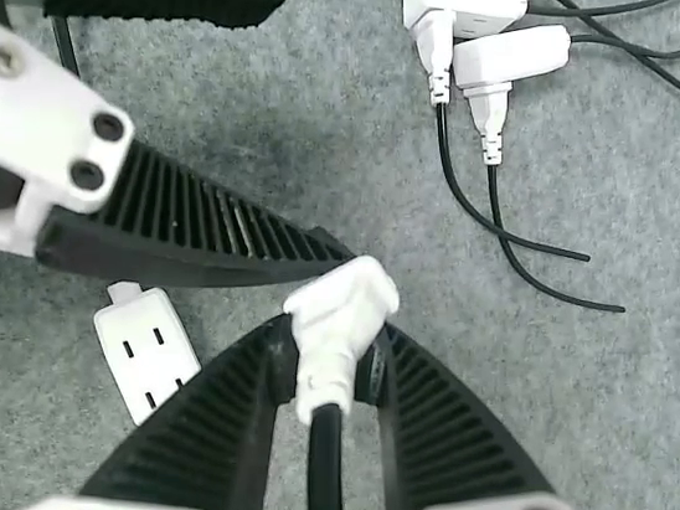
Looking through the camera, the white two-prong plug at x=335, y=313 is about 4.8 in away.
Looking through the camera, the spot at pixel x=295, y=13 is about 10.5 in away.
Looking through the camera, the loose white outlet socket at x=145, y=353 is about 9.1 in away.
Looking through the camera, the spot at pixel x=403, y=171 is about 11.1 in away.
Looking through the camera, the spot at pixel x=231, y=439 is about 3.8 in away.
Looking through the camera, the spot at pixel x=257, y=55 is about 10.3 in away.
From where the picture was taken, the spot at pixel x=238, y=314 is about 10.2 in away.
The range from the camera to the spot at pixel x=406, y=178 is 11.1 in.
